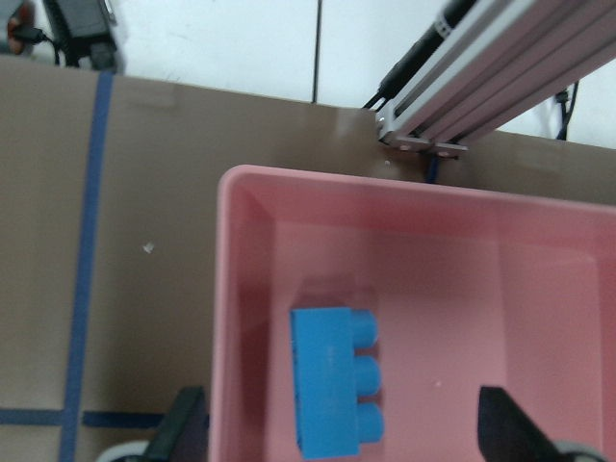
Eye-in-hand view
is the gripper right of the pink box located at (488, 288)
[1] No
[2] Yes
[1]
Do you know how far the fingertips are from the blue block located at (332, 377)?
[1] 134 millimetres
[2] 43 millimetres
[3] 76 millimetres
[4] 25 millimetres
[1]
Ignoring left-right and up-down, how far ahead of the fingers along the tool axis is the pink box located at (488, 288)?
[1] 139 millimetres
[2] 99 millimetres
[3] 277 millimetres
[4] 196 millimetres
[4]
